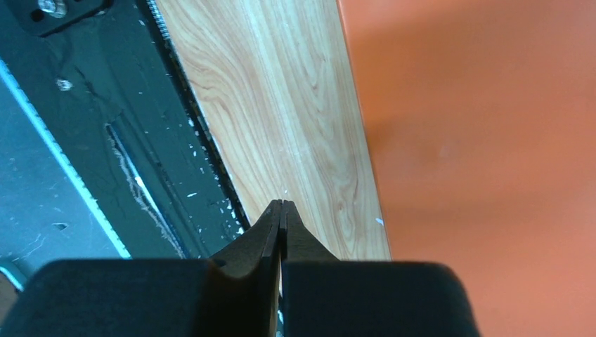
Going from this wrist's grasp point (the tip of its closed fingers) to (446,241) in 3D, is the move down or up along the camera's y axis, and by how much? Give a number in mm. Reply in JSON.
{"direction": "down", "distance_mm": 35}

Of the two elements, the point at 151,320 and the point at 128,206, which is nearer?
the point at 151,320

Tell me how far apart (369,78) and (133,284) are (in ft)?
0.57

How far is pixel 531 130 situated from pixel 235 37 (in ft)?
0.61

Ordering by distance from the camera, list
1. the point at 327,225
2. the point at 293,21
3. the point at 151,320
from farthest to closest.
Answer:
1. the point at 327,225
2. the point at 293,21
3. the point at 151,320

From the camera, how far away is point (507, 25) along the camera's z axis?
15.7cm

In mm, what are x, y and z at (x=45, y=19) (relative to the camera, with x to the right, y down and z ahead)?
(-159, -94, 191)

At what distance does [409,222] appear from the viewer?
217 mm

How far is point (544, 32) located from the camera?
15.6 cm

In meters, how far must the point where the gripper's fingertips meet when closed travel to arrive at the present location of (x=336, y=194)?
0.08

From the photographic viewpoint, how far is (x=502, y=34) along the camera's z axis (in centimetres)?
15.9

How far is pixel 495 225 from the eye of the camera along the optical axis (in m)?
0.21

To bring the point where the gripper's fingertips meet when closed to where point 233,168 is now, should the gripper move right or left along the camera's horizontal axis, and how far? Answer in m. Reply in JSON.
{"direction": "left", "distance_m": 0.040}

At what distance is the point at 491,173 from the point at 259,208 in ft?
0.53

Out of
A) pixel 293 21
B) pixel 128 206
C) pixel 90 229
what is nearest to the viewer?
pixel 293 21

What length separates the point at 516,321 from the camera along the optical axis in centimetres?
23.8

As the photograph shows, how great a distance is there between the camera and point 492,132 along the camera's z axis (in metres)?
0.18

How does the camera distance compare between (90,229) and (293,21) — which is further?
(90,229)

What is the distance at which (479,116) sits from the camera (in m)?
0.18

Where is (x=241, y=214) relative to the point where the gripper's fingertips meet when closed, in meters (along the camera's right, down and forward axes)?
(-0.038, 0.019, 0.095)

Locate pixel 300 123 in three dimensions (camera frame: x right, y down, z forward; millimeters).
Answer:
(3, -29, 200)

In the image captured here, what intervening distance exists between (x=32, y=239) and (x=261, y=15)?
0.30m

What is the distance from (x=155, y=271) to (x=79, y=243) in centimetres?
31.8

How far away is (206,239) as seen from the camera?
25.7 cm

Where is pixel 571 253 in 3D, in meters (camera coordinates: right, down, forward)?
(0.190, 0.060, 0.206)

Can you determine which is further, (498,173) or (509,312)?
(509,312)

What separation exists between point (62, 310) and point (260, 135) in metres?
0.18
